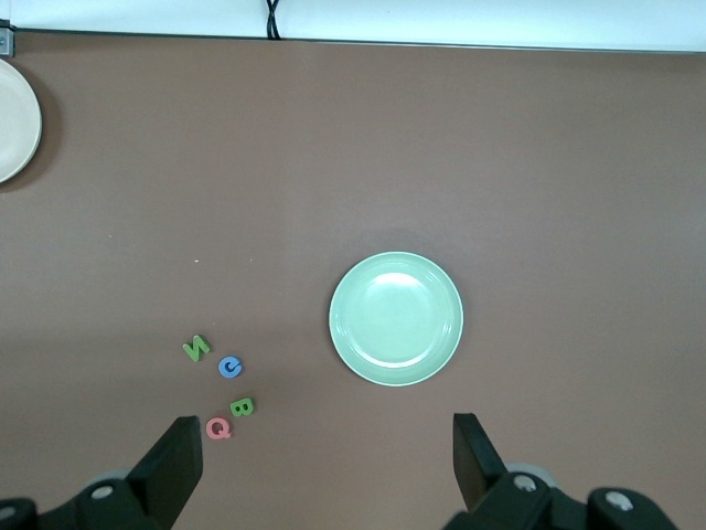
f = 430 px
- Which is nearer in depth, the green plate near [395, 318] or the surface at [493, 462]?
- The surface at [493, 462].
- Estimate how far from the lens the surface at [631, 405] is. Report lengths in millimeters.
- Approximately 664 millimeters.
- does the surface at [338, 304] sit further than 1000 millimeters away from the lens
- Nope.
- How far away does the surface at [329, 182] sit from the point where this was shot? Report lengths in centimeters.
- The camera is 65.1 centimeters from the surface at [329, 182].
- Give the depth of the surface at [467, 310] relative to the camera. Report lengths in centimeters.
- Roughly 65.6 centimeters.
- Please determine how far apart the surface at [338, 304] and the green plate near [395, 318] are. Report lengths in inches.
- Roughly 3.6 inches in a straight line.
